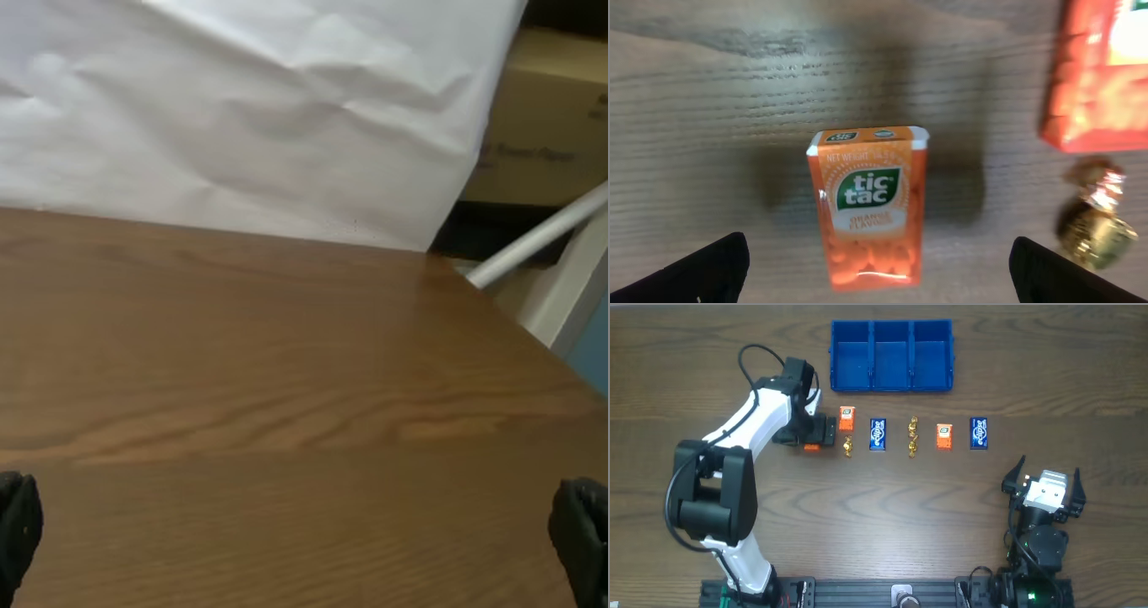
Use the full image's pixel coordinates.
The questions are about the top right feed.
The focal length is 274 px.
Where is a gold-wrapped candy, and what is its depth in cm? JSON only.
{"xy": [1093, 214], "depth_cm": 10.5}
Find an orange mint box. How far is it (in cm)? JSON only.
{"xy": [870, 206], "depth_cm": 9.1}
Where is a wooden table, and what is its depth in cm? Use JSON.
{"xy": [711, 126], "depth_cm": 9.5}
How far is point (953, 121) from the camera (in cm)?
9.7
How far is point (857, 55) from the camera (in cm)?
8.8
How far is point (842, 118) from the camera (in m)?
0.095
